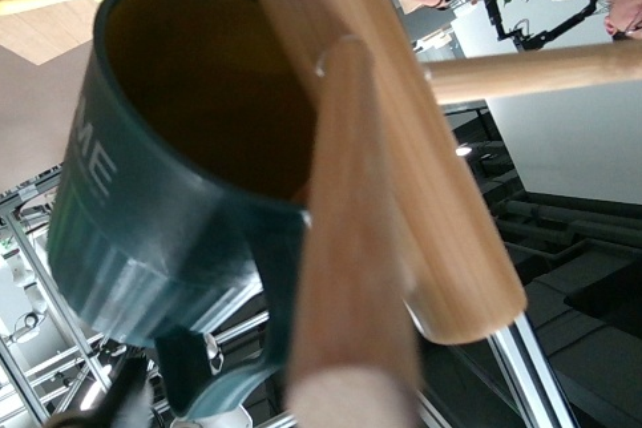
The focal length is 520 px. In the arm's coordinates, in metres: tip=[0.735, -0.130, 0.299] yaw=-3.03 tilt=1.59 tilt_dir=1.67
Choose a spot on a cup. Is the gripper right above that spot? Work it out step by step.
Cup: at (168, 150)
Spot straight below the gripper: above the picture
Offset right in the picture ≈ 0.032 m
Offset up in the picture ≈ 0.050 m (measured parallel to the ground, though from here the point appears below the landing spot)
Picture right, in the arm's axes = (cos(yaw), sin(yaw)) = (cos(-3.03), sin(-3.03)) = (-0.994, -0.111)
Picture up, in the arm's axes = (-sin(yaw), cos(yaw)) = (0.111, -0.994)
Move = offset right · picture right + offset up · picture up = 0.032 · (-0.994, -0.111) + 0.050 · (0.111, -0.994) = (-0.026, -0.053) m
Goal = tip + move = (0.735, -0.130) + (-0.026, -0.053) = (0.709, -0.183) m
Distance to move = √((-0.026)² + (-0.053)²) = 0.059 m
Lined up (within 0.02 m)? 0.059 ≥ 0.02, so no
